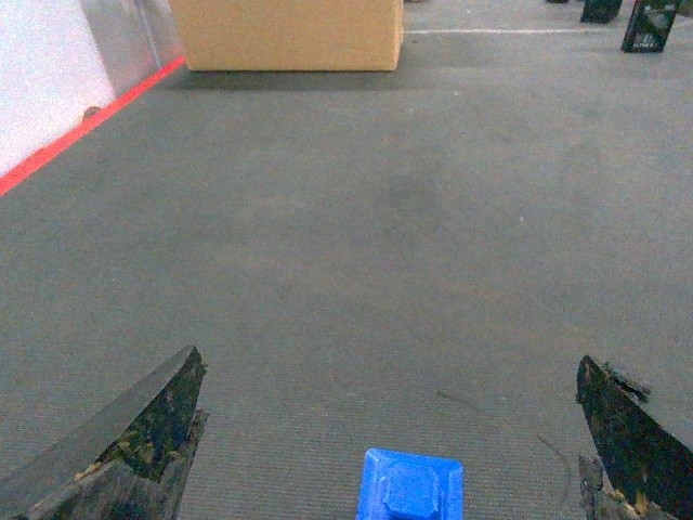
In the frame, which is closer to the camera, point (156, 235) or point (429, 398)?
point (429, 398)

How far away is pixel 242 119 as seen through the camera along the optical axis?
2.421 ft

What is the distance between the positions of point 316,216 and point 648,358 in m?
0.34

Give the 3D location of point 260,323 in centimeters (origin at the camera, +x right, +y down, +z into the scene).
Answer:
(-8.1, 4.4, 37.2)

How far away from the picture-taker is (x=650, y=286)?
1.267ft

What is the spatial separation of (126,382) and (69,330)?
9.0 cm

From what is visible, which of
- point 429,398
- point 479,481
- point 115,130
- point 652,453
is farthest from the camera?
point 115,130

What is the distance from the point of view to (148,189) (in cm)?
56.6

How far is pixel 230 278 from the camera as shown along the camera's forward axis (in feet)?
1.37

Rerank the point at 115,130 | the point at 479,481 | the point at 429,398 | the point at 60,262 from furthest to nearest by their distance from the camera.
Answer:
the point at 115,130 → the point at 60,262 → the point at 429,398 → the point at 479,481

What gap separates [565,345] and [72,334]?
1.335 ft

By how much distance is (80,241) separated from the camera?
48.0 cm

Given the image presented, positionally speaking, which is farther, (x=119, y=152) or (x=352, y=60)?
(x=352, y=60)

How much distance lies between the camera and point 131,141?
2.271 ft

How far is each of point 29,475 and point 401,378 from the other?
27.6 cm

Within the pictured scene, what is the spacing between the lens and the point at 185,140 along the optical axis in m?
0.68

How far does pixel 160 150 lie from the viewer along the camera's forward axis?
66.1 centimetres

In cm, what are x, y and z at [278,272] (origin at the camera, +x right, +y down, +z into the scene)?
(-7.5, 0.1, 42.2)

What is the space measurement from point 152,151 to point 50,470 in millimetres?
684

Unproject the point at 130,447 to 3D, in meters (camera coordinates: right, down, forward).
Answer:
(-0.037, 0.029, 0.072)

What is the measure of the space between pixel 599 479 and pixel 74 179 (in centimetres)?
69.1

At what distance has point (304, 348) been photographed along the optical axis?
0.35 m

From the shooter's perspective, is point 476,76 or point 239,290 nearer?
point 239,290
